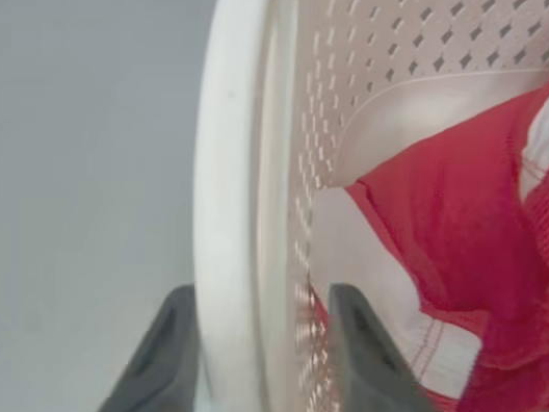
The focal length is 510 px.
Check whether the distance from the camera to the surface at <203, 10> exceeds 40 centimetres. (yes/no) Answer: no
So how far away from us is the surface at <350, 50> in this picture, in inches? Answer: 8.0 inches
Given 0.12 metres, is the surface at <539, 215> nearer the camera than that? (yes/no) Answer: no
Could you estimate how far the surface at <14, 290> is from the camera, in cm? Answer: 27.3 centimetres
